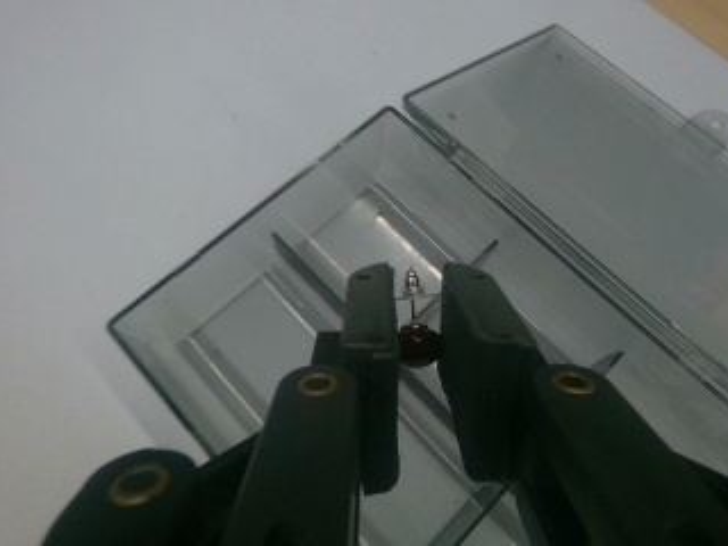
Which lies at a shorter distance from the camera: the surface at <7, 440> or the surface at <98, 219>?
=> The surface at <7, 440>
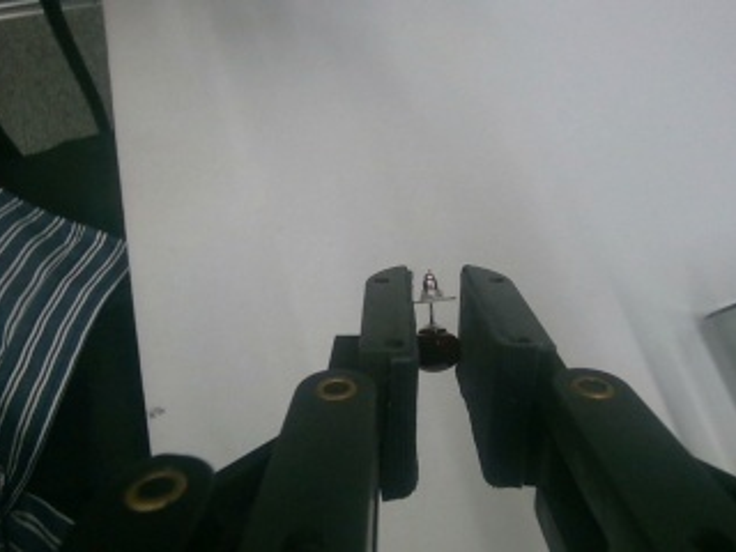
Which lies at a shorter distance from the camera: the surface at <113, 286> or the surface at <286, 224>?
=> The surface at <286, 224>
